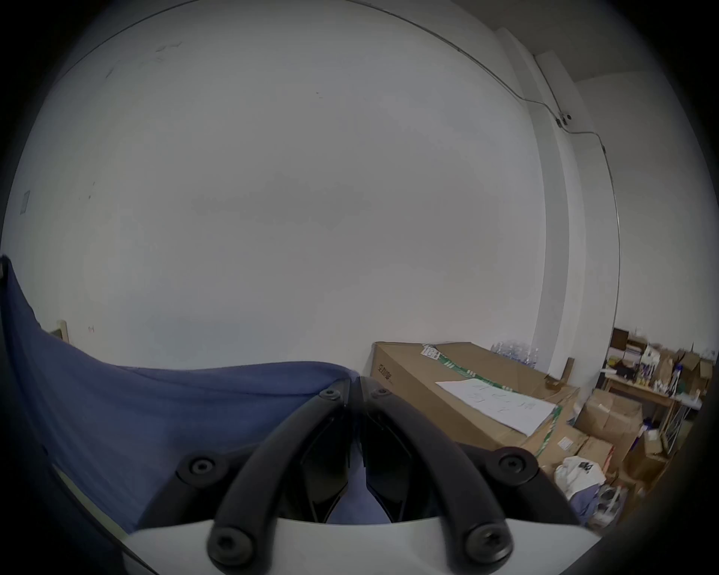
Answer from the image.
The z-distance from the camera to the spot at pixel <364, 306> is 776 millimetres.
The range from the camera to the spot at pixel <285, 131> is 577 millimetres.
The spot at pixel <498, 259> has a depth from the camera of 1044 millimetres.
